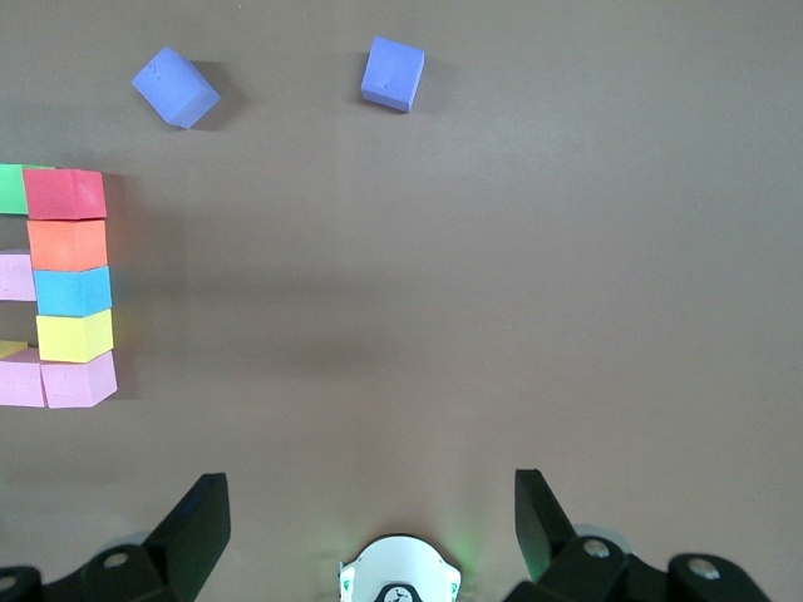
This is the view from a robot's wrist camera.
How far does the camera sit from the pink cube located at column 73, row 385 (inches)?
It's about 25.2 in away.
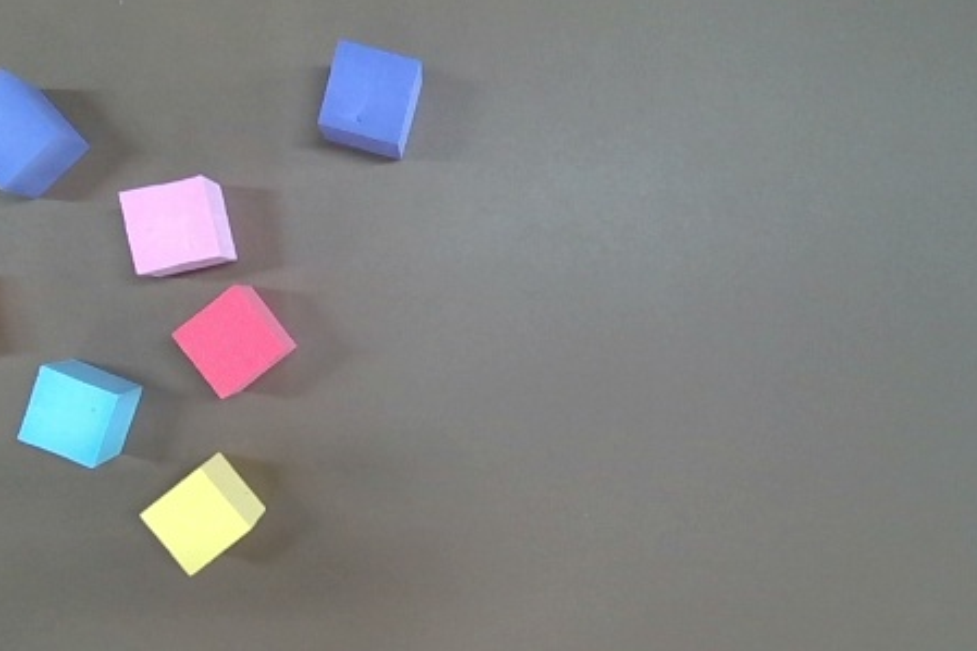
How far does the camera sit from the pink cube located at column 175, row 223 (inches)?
It's about 23.6 in away.
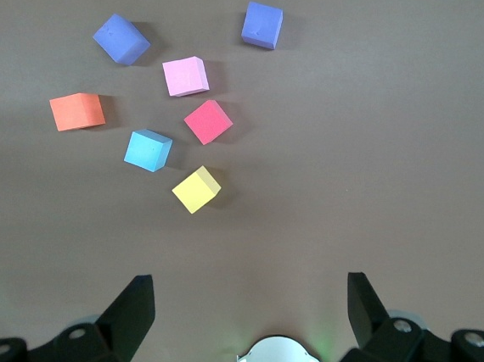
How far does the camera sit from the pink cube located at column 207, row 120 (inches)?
It's about 23.7 in away.
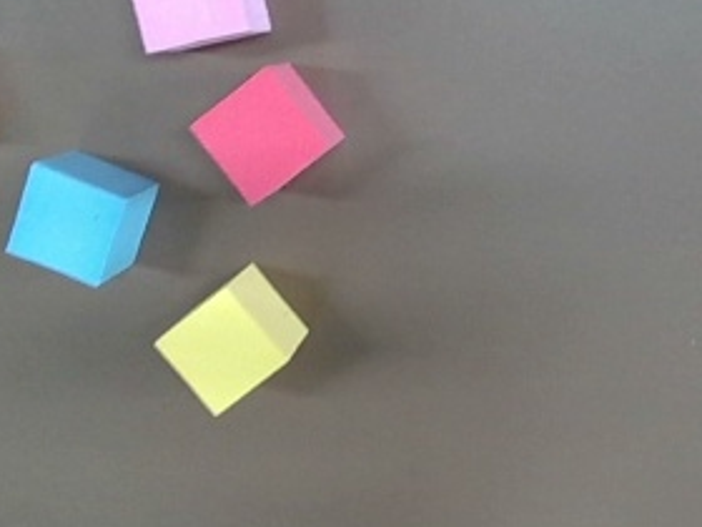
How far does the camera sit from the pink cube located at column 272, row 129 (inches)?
It's about 22.5 in away.
